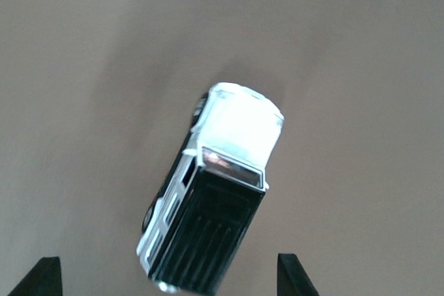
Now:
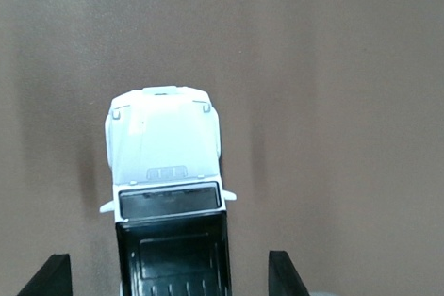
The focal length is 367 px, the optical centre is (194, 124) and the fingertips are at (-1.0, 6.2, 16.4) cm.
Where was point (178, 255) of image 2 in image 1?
[224, 204]
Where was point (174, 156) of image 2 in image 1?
[245, 142]
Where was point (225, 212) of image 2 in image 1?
[264, 193]
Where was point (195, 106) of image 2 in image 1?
[272, 117]
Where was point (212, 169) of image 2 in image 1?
[262, 162]
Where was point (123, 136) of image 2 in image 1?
[221, 112]
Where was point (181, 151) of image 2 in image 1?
[250, 141]
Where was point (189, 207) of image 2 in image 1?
[242, 179]
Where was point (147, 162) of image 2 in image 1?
[227, 137]
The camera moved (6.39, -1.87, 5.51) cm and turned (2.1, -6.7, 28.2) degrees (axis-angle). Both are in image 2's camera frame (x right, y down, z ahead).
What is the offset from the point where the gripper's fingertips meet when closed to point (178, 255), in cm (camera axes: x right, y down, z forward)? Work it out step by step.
Match in image 1: (224, 204)
Lens distortion: small
Without the rotation = (224, 204) rotated by (-2.1, 6.7, -28.2) degrees = (305, 185)
Disparity in x = 305 - 178 = 127 px
Pixels from centre = 305 - 194 = 111 px
Depth = (focal length · move right - pixels from centre · move ahead) / disparity = (367 · 6.39 - 111 · 5.51) / 127 = (2345.13 - 611.61) / 127 = 1733.52 / 127 = 13.6 cm
Right of the camera = (x - centre x) · depth / focal length = (178 - 194) · 13.6 / 367 = -0.6 cm
Down from the camera = (y - centre y) · depth / focal length = (255 - 124) · 13.6 / 367 = 4.9 cm
From the fingertips = (right, down, depth) - fingertips = (-0.6, 4.9, 13.6) - (-1.0, 6.2, 16.4) = (0.4, -1.3, -2.8) cm
Would the fingertips close on that exact spot? maybe
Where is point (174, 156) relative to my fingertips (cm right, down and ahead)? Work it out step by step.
Match in image 1: (245, 142)
Lens distortion: small
Without the rotation = (245, 142) rotated by (-2.1, 6.7, -28.2) degrees = (294, 118)
Disparity in x = 294 - 174 = 120 px
Pixels from centre = 294 - 194 = 100 px
Depth = (focal length · move right - pixels from centre · move ahead) / disparity = (367 · 6.39 - 100 · 5.51) / 120 = (2345.13 - 551) / 120 = 1794.13 / 120 = 15.0 cm
Right of the camera = (x - centre x) · depth / focal length = (174 - 194) · 15.0 / 367 = -0.8 cm
Down from the camera = (y - centre y) · depth / focal length = (156 - 124) · 15.0 / 367 = 1.3 cm
From the fingertips = (right, down, depth) - fingertips = (-0.8, 1.3, 15.0) - (-1.0, 6.2, 16.4) = (0.2, -4.9, -1.4) cm
Would the fingertips close on that exact spot? no
